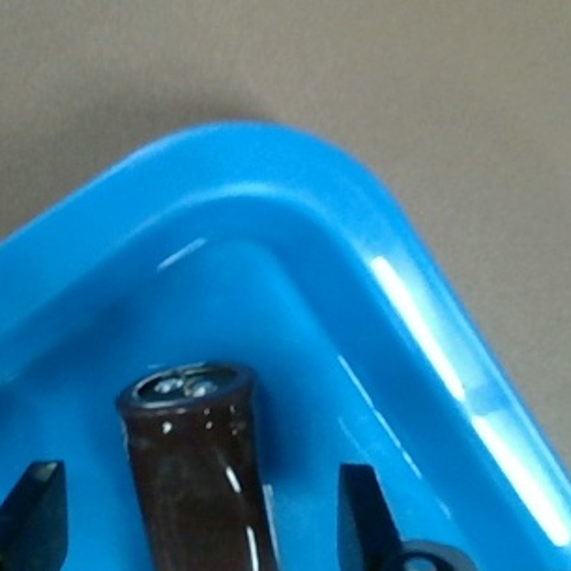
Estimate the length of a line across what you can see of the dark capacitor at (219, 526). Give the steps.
Real span ≈ 2.4 cm
Endpoints: (146, 539), (268, 518)
Span in pixels = √((268 − 146)² + (539 − 518)²) = 124 px
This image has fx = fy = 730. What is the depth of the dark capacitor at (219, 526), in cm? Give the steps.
Distance = focal length × real span ÷ span in pixels = 730 × 2.4 ÷ 124 = 14.1 cm
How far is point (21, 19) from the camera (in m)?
0.157
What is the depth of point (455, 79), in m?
0.168
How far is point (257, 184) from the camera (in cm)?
13.2
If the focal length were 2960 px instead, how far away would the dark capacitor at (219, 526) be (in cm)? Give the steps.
Distance = focal length × real span ÷ span in pixels = 2960 × 2.4 ÷ 124 = 57.3 cm
